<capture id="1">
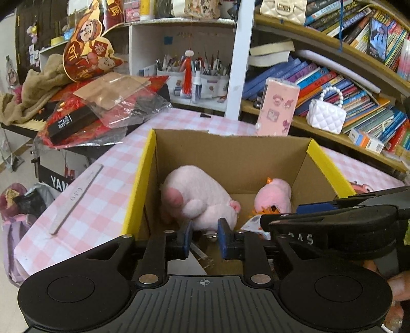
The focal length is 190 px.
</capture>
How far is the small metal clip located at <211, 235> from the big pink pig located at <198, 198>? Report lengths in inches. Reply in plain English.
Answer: A string stretched from the small metal clip located at <211, 235> to the big pink pig located at <198, 198> would measure 2.0 in.
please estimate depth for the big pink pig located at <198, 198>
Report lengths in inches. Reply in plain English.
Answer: In camera coordinates, the big pink pig located at <198, 198> has a depth of 8.7 in.
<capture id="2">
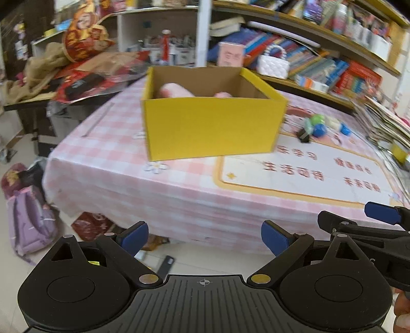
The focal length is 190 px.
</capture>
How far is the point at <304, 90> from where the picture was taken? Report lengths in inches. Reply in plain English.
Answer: The estimated depth of the point at <304, 90> from the camera is 26.3 in.
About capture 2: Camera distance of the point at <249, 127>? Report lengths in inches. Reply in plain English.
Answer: In camera coordinates, the point at <249, 127> has a depth of 12.4 in.
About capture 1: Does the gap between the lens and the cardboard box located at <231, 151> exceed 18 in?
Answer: No.
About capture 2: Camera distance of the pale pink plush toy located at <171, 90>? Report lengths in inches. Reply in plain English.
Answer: The pale pink plush toy located at <171, 90> lies at roughly 15.0 in from the camera.
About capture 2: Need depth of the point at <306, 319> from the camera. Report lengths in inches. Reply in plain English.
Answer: The range from the camera to the point at <306, 319> is 1.5 in.
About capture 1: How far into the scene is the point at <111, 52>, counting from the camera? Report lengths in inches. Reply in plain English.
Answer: Seen from the camera, the point at <111, 52> lies at a depth of 20.7 in.
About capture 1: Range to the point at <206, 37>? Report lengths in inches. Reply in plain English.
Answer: From the lens, the point at <206, 37> is about 26.2 in away.
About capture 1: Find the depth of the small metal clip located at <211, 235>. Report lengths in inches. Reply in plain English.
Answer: The z-distance from the camera to the small metal clip located at <211, 235> is 9.1 in.
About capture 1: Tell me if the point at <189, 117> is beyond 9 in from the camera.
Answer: Yes.
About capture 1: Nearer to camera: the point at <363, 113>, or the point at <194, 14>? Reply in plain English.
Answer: Measured from the camera, the closer of the point at <363, 113> and the point at <194, 14> is the point at <194, 14>.
